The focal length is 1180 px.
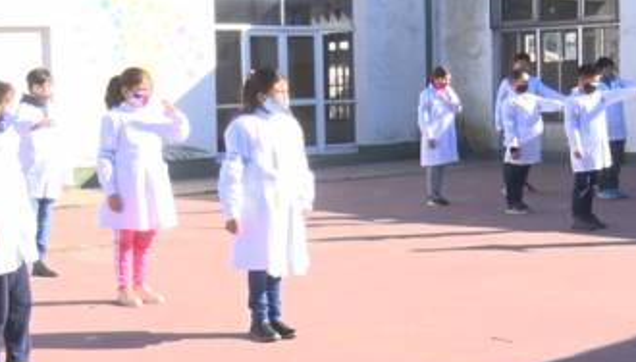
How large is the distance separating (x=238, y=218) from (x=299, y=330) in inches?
37.5

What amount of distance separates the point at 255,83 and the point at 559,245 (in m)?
4.94

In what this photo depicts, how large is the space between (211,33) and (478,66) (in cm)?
548

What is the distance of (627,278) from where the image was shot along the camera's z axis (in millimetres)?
9578

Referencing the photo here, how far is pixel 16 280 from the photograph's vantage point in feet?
20.1

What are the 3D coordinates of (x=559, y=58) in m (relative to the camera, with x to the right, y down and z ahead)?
(4.10, -2.09, 20.76)

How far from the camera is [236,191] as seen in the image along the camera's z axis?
7.28m

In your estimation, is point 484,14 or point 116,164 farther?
point 484,14

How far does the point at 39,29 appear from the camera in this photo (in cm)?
1639

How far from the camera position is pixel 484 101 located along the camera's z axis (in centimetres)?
2164

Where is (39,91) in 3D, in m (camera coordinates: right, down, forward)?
(-2.22, -0.72, 9.24)

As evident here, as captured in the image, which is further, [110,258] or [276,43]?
[276,43]

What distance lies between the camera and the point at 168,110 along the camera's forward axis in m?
8.20

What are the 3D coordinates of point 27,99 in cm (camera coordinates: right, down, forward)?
(-231, -66, 925)

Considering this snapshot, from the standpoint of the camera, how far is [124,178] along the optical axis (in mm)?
8413

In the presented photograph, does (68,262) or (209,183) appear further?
(209,183)

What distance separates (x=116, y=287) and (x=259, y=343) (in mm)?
2243

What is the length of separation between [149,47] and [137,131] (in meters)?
9.43

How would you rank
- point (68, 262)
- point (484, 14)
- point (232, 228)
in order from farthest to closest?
point (484, 14) → point (68, 262) → point (232, 228)

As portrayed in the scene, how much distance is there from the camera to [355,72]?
2079cm

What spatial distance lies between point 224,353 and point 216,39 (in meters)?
12.2

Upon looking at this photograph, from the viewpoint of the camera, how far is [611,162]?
586 inches

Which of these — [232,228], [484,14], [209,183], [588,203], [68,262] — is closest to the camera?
[232,228]
